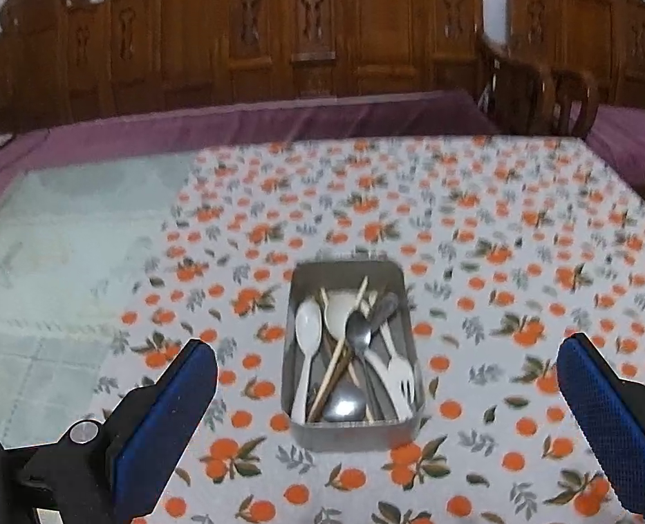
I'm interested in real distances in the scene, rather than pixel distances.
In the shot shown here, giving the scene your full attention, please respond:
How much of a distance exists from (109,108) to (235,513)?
61.37 inches

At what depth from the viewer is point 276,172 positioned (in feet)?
2.491

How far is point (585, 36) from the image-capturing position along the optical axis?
1.209 m

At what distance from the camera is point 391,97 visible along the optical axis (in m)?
1.333

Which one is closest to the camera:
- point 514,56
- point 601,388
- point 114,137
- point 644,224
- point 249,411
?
point 601,388

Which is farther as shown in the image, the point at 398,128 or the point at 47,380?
the point at 398,128

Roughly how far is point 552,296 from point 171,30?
4.820 ft

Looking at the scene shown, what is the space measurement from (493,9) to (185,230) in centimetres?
133.8

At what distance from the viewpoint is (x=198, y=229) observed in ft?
2.104

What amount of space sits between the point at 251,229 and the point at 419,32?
1060 mm

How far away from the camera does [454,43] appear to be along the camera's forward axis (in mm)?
1279

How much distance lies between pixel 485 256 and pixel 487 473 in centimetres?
30.9

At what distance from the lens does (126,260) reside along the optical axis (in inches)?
23.53

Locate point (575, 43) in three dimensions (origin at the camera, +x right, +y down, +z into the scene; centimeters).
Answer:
(92.9, -81.5, 122.9)

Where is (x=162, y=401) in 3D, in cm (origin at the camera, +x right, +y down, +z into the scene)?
(-3.8, 3.3, 9.2)

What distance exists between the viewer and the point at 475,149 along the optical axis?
792 mm

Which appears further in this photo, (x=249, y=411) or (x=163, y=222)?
(x=163, y=222)

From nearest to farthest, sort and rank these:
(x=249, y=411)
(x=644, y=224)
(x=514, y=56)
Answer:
1. (x=249, y=411)
2. (x=644, y=224)
3. (x=514, y=56)

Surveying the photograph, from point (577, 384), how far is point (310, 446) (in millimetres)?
307

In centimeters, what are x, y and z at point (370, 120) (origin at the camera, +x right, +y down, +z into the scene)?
(13.5, -41.4, 119.6)

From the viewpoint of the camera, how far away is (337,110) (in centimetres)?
127.7

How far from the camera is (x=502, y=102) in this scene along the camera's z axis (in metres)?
1.090
